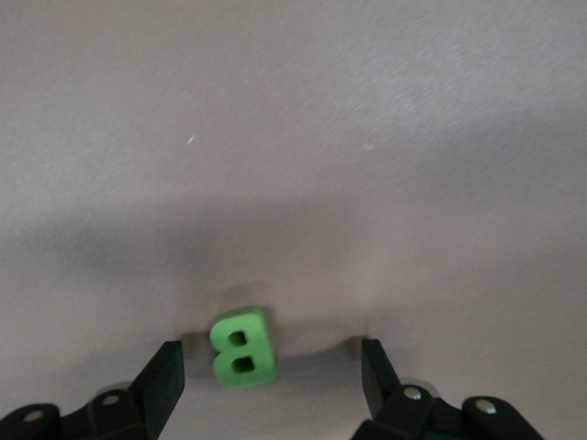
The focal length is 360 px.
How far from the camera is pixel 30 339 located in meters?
0.155

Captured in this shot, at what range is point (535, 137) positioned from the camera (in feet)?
0.456

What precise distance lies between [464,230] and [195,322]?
0.119m

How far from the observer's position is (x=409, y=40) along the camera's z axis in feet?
0.440

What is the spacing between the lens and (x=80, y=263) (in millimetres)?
150

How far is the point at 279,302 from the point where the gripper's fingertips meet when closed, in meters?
0.028

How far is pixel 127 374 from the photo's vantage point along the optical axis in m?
0.157

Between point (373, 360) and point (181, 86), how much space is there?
0.128 metres

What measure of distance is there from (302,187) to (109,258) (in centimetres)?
8.7

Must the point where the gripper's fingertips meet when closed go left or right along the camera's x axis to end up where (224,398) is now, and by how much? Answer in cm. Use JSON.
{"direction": "left", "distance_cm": 2.1}

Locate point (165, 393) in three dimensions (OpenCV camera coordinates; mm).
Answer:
(-48, 64, 130)

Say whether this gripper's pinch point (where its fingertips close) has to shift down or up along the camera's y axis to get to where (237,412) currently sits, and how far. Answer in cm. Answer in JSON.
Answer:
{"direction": "down", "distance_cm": 2.6}

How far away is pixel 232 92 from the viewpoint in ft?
0.453

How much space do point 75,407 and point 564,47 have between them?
25.4 cm

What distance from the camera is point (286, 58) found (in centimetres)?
13.6

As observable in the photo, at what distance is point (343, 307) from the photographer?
0.494ft

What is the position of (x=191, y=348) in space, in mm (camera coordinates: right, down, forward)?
(-46, 56, 155)

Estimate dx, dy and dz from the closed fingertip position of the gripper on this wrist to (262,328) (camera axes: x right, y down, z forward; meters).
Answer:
(-0.003, -0.016, -0.019)

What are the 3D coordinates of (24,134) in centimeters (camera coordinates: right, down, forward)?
(-10.9, -3.5, 14.2)

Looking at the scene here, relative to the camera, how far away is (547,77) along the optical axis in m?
0.136

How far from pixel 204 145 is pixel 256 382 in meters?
0.100

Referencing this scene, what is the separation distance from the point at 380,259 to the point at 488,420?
0.067 m
